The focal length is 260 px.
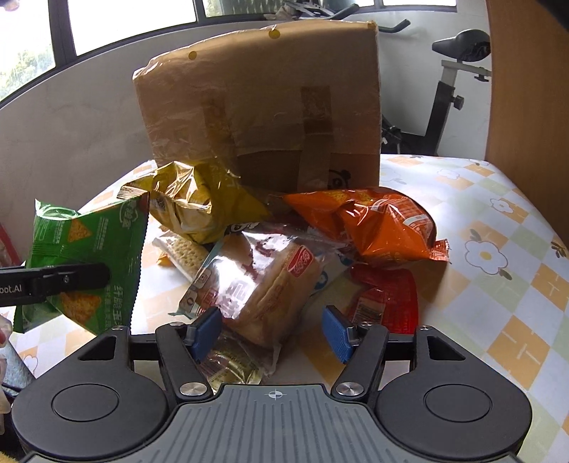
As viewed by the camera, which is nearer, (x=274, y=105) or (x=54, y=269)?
(x=54, y=269)

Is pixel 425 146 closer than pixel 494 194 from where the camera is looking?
No

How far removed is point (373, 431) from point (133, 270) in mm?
201

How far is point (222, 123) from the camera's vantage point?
0.879 feet

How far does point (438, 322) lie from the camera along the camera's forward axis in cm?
18.0

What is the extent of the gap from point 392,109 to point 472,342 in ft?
4.469

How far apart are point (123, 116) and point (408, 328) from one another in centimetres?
128.5

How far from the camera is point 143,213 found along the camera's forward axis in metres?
0.202

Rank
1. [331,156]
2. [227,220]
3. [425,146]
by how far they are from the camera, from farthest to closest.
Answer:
1. [425,146]
2. [331,156]
3. [227,220]

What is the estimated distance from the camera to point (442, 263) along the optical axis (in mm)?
230

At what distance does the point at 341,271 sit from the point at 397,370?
0.101 meters

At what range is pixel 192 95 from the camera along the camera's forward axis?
254 mm

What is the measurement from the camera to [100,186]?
1.055m

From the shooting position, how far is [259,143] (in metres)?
0.272

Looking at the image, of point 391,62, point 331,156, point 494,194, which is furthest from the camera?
point 391,62

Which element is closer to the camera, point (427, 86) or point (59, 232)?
point (59, 232)

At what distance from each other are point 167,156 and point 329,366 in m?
0.309

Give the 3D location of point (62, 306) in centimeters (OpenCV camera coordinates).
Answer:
(-15.7, 4.3, 14.9)

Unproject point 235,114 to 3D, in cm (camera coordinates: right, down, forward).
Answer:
(-4.0, -14.2, 25.7)

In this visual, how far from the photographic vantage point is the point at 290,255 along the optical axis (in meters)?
0.184

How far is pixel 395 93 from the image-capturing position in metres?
1.084

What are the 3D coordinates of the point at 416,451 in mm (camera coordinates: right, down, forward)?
(28, 39, 35)

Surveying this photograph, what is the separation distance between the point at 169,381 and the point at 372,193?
190 millimetres
